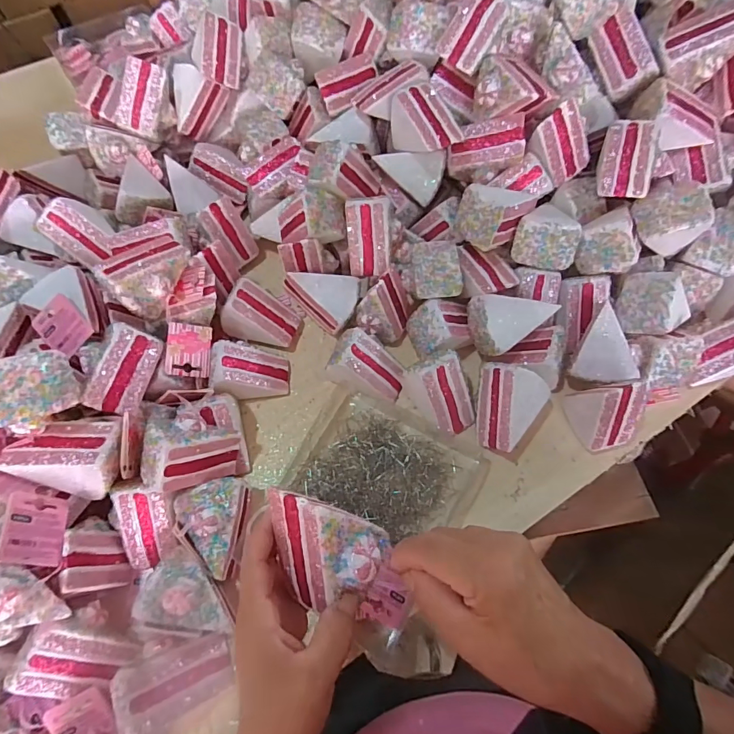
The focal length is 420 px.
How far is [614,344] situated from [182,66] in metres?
0.710

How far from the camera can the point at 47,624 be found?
1.196 feet

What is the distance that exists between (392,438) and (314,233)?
0.258 m

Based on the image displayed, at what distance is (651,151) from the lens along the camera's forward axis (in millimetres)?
486

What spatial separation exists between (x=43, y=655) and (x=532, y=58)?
2.716ft

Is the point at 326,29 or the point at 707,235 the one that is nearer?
the point at 707,235

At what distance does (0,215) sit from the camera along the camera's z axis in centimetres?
54.6

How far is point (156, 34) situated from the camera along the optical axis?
2.368 ft

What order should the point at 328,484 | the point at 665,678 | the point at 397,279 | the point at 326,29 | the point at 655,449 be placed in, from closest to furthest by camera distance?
the point at 665,678 → the point at 328,484 → the point at 397,279 → the point at 326,29 → the point at 655,449

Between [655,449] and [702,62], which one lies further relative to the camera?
[655,449]

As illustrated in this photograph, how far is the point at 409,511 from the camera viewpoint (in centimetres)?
44.8

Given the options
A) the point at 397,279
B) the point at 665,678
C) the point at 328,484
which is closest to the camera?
the point at 665,678

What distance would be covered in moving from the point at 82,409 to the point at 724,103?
82.8cm

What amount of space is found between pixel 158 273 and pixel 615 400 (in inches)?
19.41

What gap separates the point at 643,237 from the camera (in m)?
0.492

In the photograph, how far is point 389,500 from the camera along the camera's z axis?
452mm

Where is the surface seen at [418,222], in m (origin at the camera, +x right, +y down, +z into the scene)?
(0.069, -0.195, 0.572)

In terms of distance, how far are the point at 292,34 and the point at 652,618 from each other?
4.034 feet

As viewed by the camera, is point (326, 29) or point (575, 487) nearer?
point (575, 487)

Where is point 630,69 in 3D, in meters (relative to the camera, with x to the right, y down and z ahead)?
(0.325, -0.366, 0.522)

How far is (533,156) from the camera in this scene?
50.4cm

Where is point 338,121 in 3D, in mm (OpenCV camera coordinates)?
(-38, -330, 569)

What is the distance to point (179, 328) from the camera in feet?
1.596
